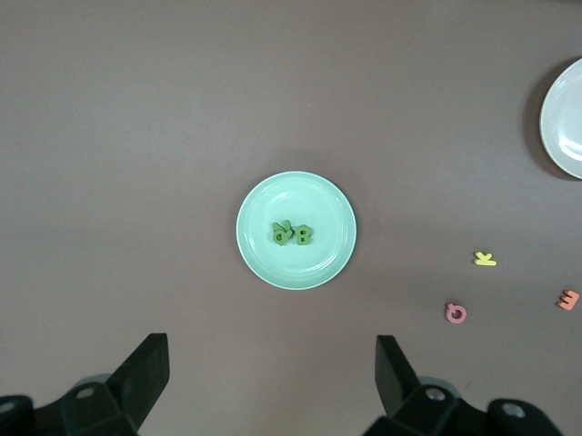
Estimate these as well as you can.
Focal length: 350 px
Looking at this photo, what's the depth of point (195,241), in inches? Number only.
24.5
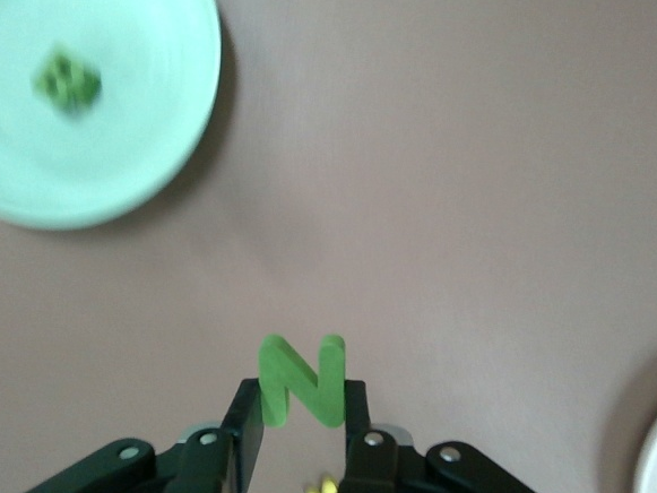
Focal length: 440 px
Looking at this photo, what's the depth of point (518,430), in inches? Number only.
11.0
